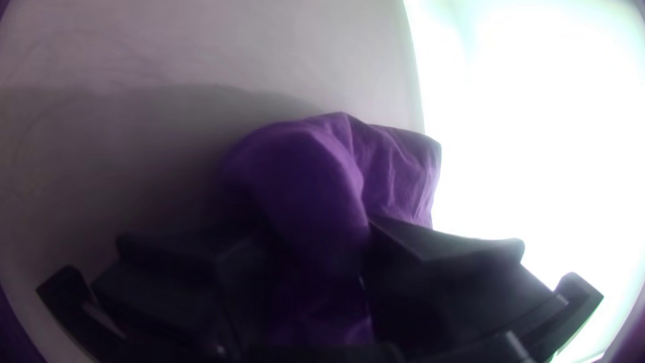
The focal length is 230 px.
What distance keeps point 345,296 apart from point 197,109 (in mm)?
104

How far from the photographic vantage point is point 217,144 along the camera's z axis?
0.320ft

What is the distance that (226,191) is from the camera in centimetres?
9.3

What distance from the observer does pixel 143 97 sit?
68mm

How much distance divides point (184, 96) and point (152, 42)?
30 millimetres

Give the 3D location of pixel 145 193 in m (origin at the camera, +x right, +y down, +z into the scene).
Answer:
(-0.069, 0.015, 0.069)

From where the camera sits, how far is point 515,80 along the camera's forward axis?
40.9cm

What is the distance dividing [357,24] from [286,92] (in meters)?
0.147

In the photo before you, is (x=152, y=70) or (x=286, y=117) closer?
(x=152, y=70)

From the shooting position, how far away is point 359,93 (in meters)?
0.214

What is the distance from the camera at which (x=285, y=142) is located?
84 millimetres

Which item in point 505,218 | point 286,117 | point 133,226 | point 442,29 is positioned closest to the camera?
point 133,226

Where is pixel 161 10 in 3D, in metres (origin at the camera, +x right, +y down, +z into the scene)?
(-0.072, -0.064, 0.068)

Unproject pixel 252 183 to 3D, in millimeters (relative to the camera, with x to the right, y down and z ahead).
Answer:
(-27, 11, 84)

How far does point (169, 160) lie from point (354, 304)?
10.0 cm

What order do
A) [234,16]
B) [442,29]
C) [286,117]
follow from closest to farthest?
[234,16], [286,117], [442,29]

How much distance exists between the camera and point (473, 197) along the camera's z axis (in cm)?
49.3

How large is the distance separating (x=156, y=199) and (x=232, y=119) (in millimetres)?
52

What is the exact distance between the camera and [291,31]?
139 millimetres

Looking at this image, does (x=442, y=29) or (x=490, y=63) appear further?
(x=442, y=29)

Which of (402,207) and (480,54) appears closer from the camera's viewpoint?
(402,207)

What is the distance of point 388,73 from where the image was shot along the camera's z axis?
0.285 m

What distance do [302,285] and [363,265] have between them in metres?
0.027
